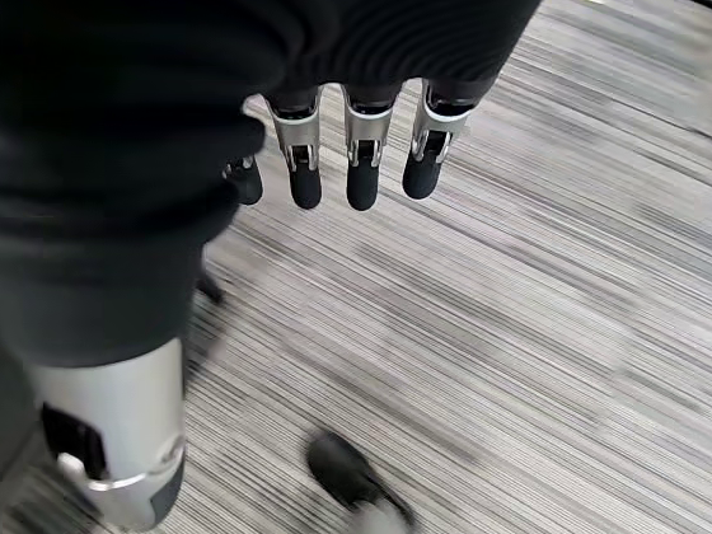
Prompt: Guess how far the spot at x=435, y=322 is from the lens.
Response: Maybe 62.6 cm.

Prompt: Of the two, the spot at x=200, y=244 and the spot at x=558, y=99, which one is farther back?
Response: I think the spot at x=558, y=99.

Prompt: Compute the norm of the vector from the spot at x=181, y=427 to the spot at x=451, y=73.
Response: Somewhere around 10.0 cm.

